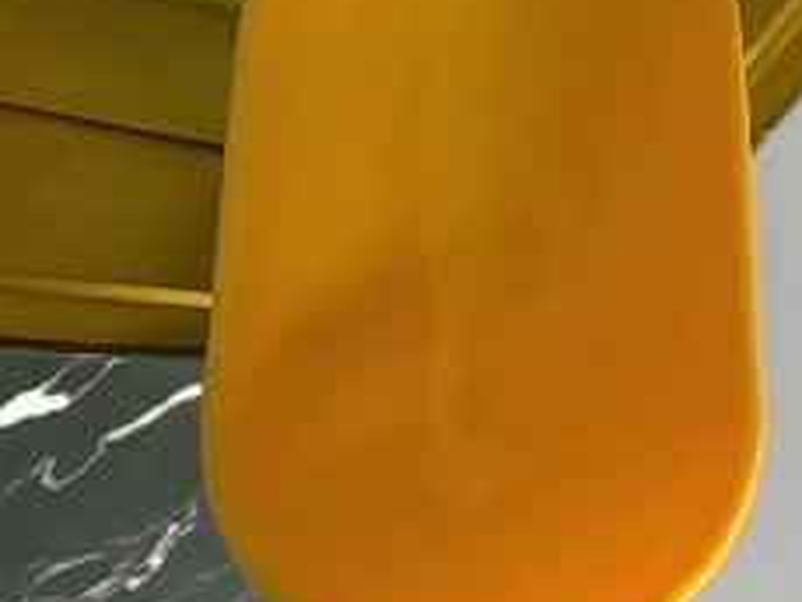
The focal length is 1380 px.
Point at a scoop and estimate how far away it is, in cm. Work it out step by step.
Location: (485, 414)
Edges: (218, 519), (740, 519)
Span in the image = 740 - 218 = 522 px
Real span ≈ 4.4 cm
Distance from the camera = focal length × real span / span in the image = 1380 × 4.4 / 522 = 11.6 cm
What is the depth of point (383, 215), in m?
0.120
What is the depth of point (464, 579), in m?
0.115
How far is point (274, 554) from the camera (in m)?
0.115
